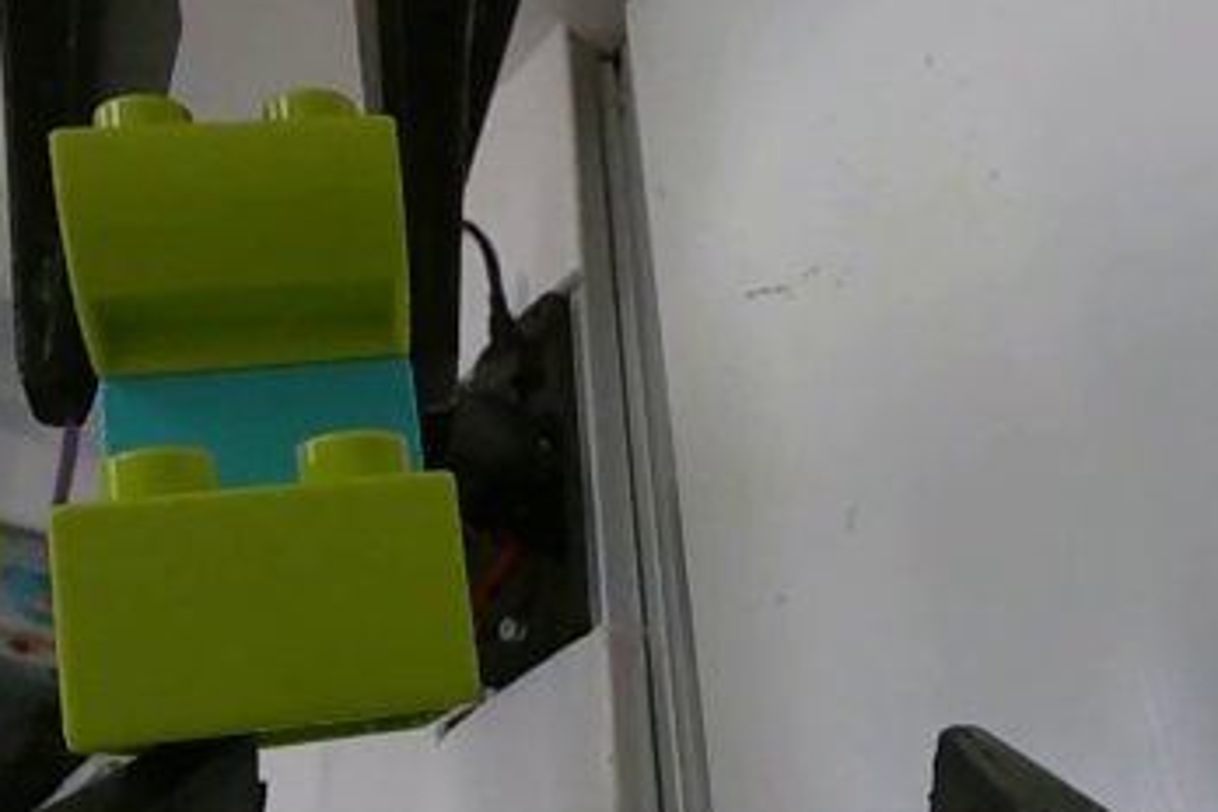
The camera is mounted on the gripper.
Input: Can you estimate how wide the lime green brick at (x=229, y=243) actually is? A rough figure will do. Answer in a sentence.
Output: From the image, the width of the lime green brick at (x=229, y=243) is estimated at 0.03 metres.
